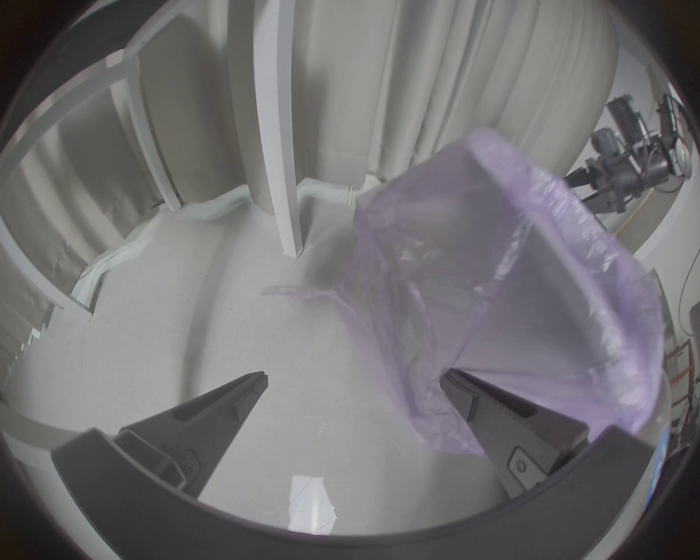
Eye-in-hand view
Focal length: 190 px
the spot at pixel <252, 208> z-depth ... 381 mm
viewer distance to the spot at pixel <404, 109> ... 302 mm
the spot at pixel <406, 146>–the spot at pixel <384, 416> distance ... 509 mm
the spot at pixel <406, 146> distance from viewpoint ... 365 mm
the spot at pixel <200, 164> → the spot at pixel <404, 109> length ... 434 mm
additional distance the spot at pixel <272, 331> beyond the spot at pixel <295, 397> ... 42 mm
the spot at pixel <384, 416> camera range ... 201 mm
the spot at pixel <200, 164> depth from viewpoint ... 283 mm
